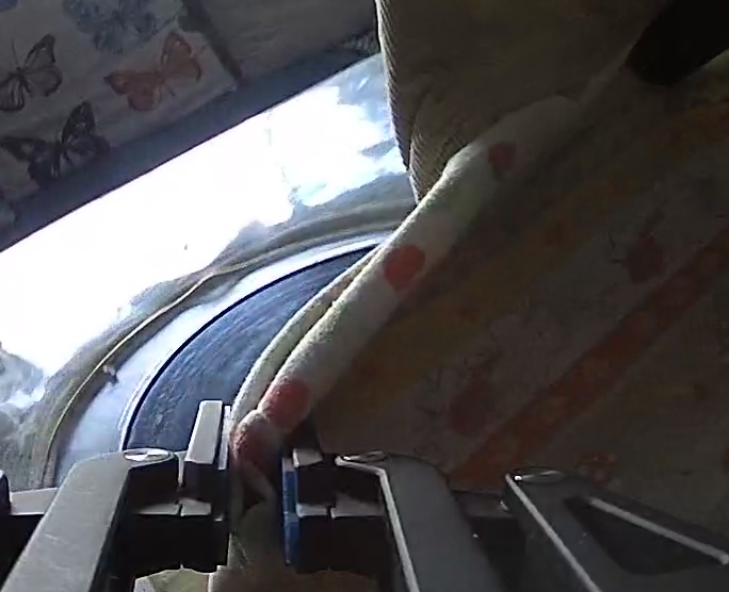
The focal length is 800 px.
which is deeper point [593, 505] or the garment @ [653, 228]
garment @ [653, 228]
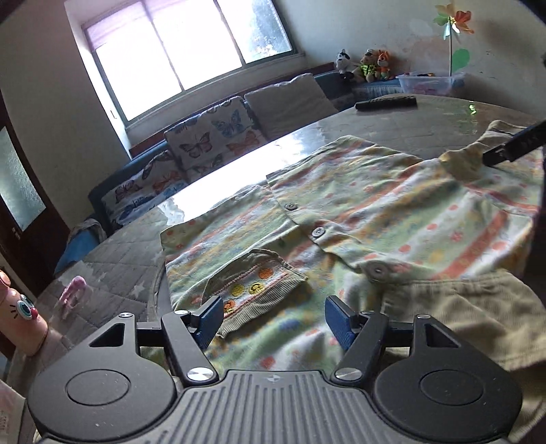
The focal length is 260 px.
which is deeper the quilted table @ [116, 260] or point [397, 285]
quilted table @ [116, 260]
